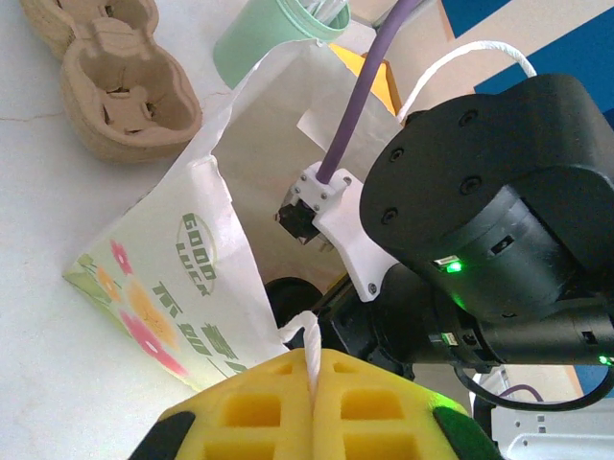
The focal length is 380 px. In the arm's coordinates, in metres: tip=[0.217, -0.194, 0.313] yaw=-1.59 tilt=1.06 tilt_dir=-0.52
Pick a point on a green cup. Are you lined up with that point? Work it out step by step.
Green cup: at (265, 24)
Going straight down, the gripper lands at: (73, 390)
Error right in the picture: about 0.088 m
Error up in the picture: about 0.383 m
Picture right, in the arm's axes = (cos(yaw), sin(yaw)) = (cos(-1.59), sin(-1.59)) = (-0.019, -1.000)
Picture up, in the arm's axes = (-sin(yaw), cos(yaw)) = (1.000, -0.019)
Move = error right * picture right + error up * picture up = 0.088 * (-0.019, -1.000) + 0.383 * (1.000, -0.019) = (0.381, -0.095) m
Goal = tip + move = (0.217, -0.194) + (0.381, -0.095) = (0.598, -0.289) m
Length of the move = sqrt(0.381^2 + (-0.095)^2) = 0.393 m
Lined up (within 0.02 m)? 0.393 >= 0.02, so no
